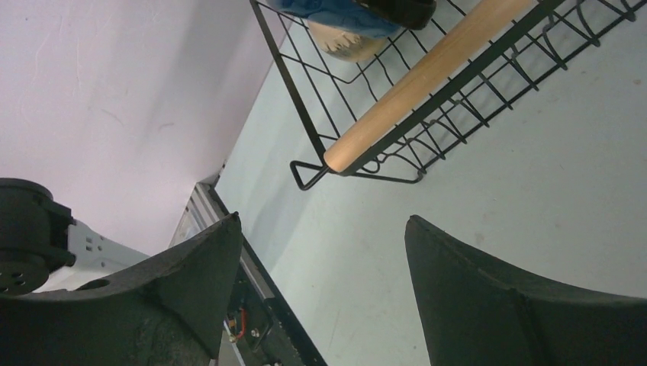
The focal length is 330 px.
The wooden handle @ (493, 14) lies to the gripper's right.
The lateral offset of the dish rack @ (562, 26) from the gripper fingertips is 22.4 centimeters right.
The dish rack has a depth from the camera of 30.5 centimeters.
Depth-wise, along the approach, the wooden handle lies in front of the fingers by 9.1 centimeters.
